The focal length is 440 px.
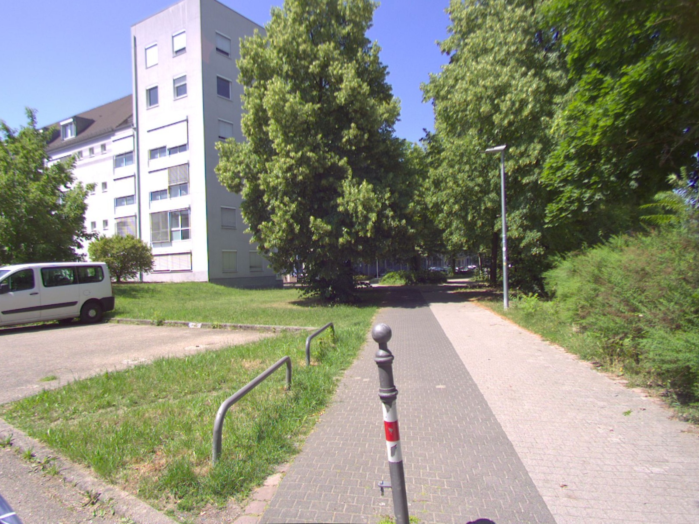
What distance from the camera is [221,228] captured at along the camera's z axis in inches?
1197

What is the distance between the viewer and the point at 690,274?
5.07 meters

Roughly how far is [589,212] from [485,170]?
258 inches

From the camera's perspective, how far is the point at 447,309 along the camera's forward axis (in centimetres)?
1372

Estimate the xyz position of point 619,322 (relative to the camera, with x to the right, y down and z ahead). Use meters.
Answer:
(3.17, 0.70, 5.40)

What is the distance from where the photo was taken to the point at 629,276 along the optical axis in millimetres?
6124

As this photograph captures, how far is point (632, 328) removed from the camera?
18.6ft

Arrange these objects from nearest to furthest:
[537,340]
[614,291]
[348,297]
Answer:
[614,291], [537,340], [348,297]

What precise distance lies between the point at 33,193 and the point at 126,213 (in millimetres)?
16640

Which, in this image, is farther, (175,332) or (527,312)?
(527,312)

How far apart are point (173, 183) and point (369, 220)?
22306 millimetres

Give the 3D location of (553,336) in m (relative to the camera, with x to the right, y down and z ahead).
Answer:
(3.68, 1.32, 8.20)

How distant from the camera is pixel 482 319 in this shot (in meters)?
11.2

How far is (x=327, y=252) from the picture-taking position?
597 inches

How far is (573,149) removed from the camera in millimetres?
9996

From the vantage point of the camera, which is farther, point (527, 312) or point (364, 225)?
point (364, 225)

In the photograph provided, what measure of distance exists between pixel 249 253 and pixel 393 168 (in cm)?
1757

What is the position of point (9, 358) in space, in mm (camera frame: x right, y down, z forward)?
(-5987, 1660, 7266)

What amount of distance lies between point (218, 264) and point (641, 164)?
981 inches

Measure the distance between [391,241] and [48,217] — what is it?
48.8 ft

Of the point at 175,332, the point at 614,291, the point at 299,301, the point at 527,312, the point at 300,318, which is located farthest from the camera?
the point at 299,301

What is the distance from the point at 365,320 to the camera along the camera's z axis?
1073 centimetres

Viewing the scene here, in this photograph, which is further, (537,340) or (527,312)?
(527,312)
